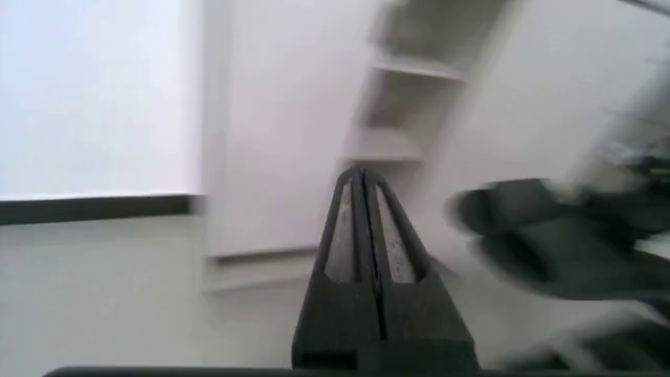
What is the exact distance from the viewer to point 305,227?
0.684 metres

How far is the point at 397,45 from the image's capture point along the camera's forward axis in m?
0.609

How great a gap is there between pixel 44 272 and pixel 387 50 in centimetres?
75.2

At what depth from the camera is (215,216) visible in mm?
556

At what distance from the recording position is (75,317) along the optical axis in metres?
0.603

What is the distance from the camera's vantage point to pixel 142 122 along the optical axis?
63.3 cm

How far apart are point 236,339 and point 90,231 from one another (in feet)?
1.248

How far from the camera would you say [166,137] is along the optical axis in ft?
2.194

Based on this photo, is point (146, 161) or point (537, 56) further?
point (146, 161)

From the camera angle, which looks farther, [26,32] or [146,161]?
[146,161]

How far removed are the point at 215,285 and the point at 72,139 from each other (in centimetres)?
37.8

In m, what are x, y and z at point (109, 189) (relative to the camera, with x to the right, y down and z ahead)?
(-0.456, -0.009, 0.689)

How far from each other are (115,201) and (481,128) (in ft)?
2.427

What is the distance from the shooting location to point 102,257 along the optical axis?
67.9cm

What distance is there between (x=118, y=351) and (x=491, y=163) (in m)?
0.763

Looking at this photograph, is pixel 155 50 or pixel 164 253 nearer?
pixel 155 50

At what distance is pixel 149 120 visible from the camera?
2.084 feet

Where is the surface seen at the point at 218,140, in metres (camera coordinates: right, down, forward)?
(-0.154, -0.071, 0.459)

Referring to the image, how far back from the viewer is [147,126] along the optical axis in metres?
0.639

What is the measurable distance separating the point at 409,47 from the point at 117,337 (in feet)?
2.450

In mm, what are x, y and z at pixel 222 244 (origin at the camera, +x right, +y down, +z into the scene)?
(-198, 92, 613)
